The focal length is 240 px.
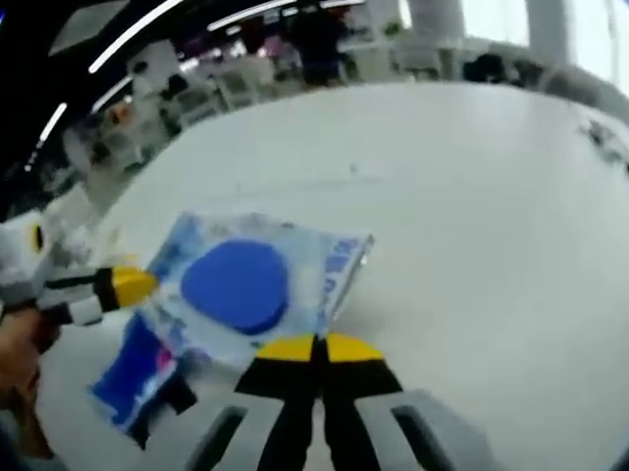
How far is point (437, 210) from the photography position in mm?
267

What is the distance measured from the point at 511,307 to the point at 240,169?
0.479 m

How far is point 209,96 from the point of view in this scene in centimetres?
231.0

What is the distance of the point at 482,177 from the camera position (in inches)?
11.33

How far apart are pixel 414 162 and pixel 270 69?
221.0cm

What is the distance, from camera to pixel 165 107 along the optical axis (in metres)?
2.485

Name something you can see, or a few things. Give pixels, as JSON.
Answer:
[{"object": "clear packet", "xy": [247, 291]}]

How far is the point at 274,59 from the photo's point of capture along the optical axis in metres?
2.547

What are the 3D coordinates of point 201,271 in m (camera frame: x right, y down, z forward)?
(-0.098, 0.031, 0.195)

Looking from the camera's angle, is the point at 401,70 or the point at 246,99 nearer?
the point at 246,99

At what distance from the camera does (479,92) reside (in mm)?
550

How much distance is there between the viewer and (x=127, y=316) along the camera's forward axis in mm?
254

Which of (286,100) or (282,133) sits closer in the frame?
(282,133)

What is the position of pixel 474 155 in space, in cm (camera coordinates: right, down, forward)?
(26.6, -13.1, 32.6)

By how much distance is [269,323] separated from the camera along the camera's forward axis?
0.464ft

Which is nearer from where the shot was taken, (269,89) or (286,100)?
(286,100)

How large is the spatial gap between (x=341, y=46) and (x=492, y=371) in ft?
9.933

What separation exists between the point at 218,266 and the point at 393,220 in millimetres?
194
